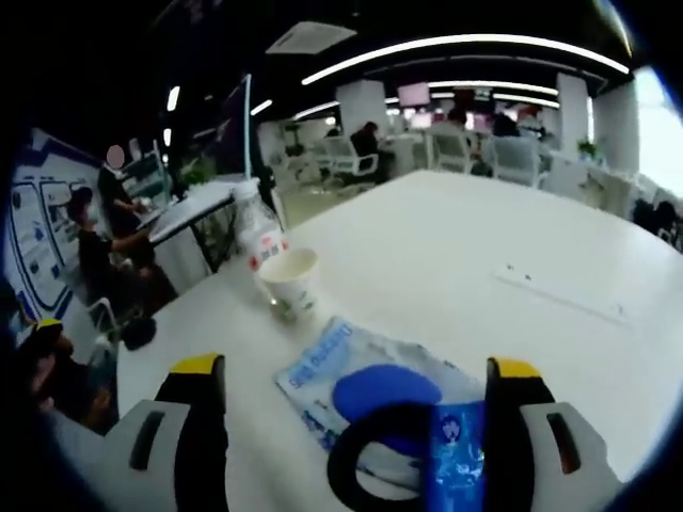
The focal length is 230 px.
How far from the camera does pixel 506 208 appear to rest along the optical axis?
0.480m

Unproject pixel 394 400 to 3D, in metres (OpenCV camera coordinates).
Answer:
(0.037, 0.123, 0.168)

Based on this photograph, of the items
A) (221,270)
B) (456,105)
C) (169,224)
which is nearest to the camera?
(169,224)

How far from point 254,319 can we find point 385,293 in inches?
7.55

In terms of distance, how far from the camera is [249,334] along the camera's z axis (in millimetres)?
275

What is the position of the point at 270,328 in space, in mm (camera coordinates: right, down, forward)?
(-110, 91, 281)

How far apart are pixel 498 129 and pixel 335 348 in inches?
90.75

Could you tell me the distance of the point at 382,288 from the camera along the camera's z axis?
1.039 ft

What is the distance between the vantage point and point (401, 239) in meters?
0.422

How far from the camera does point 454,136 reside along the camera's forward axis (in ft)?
6.215

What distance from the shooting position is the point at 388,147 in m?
3.095

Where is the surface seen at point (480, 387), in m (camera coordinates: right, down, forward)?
(0.116, 0.115, 0.156)

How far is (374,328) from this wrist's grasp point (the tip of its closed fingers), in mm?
133

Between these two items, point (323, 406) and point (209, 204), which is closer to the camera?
point (323, 406)

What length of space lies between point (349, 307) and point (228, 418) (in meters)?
0.207

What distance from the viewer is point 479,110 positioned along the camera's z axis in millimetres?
2148

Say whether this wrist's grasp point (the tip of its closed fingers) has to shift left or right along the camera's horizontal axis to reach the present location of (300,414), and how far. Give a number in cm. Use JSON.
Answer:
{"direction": "left", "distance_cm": 6.1}

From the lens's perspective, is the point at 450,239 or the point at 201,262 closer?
the point at 450,239

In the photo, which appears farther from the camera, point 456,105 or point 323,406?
point 456,105

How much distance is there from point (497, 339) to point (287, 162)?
15.710 ft

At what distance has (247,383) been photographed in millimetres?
209

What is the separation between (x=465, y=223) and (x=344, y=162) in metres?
2.858

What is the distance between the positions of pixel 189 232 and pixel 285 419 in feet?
5.531

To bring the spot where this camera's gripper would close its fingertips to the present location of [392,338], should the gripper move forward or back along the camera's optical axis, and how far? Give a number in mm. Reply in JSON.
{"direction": "forward", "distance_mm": 99}

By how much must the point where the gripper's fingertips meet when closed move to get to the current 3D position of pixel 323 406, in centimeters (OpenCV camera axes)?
(-3.7, 8.0, 4.8)

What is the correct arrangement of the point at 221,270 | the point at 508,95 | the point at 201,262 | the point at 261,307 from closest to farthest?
the point at 261,307, the point at 221,270, the point at 201,262, the point at 508,95

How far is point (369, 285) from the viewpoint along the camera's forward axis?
12.83 inches
